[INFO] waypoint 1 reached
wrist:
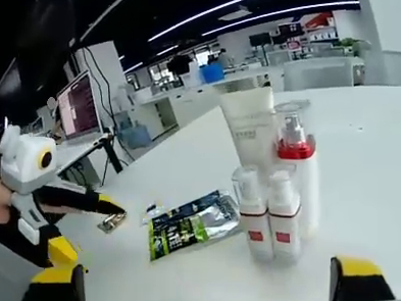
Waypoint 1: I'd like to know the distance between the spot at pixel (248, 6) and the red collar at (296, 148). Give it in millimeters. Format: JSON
{"value_mm": 5600}
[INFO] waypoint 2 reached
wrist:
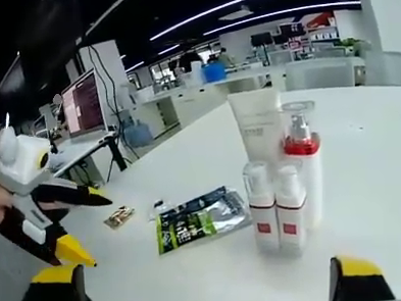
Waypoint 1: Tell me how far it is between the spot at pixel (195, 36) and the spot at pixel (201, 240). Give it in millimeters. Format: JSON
{"value_mm": 5864}
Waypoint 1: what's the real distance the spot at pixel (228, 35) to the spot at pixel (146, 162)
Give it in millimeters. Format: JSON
{"value_mm": 5366}
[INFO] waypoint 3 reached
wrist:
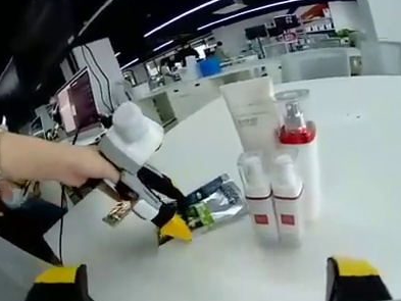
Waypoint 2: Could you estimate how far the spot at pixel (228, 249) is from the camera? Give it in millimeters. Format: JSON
{"value_mm": 266}
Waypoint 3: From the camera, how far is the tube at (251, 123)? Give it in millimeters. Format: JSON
{"value_mm": 233}
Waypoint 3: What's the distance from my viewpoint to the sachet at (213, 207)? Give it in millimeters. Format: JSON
{"value_mm": 340}
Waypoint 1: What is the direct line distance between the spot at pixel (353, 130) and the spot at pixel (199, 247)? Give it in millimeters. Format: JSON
{"value_mm": 461}
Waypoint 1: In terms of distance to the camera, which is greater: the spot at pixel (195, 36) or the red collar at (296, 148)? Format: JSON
{"value": "spot at pixel (195, 36)"}
